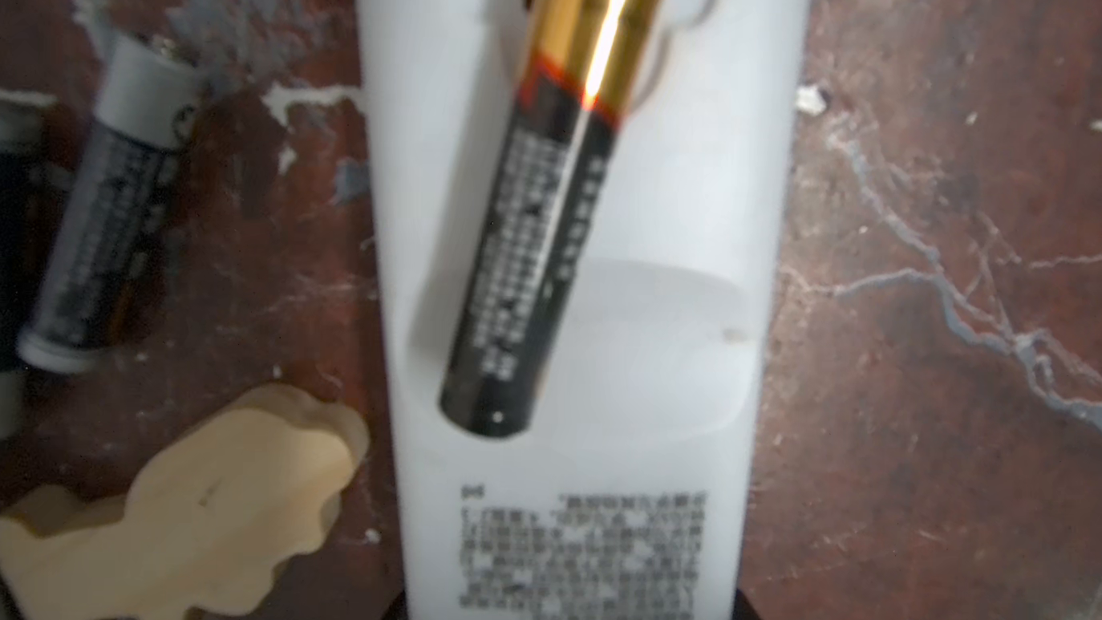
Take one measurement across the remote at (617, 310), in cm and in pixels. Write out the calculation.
Physical size ~ 4.5 cm
Edges: (382, 310), (770, 310)
Apparent size = 770 - 382 = 388 px
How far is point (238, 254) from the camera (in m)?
0.078
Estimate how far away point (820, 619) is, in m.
0.103
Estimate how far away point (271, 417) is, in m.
0.076
